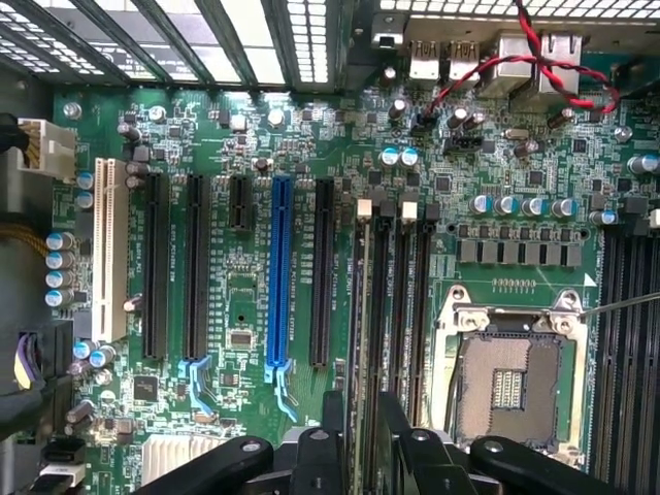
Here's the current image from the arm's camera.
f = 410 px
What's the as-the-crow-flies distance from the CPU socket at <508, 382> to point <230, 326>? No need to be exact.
Best guess: 6 inches.

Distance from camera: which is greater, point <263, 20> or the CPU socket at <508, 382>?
The CPU socket at <508, 382> lies farther out.

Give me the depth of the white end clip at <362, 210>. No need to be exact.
The depth is 7 inches.

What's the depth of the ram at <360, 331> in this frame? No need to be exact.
It's roughly 8 inches from the lens.

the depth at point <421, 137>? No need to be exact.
Somewhere near 8 inches.

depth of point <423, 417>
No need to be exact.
Roughly 8 inches from the viewpoint.

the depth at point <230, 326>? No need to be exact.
Approximately 8 inches.

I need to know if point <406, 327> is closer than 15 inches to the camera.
Yes

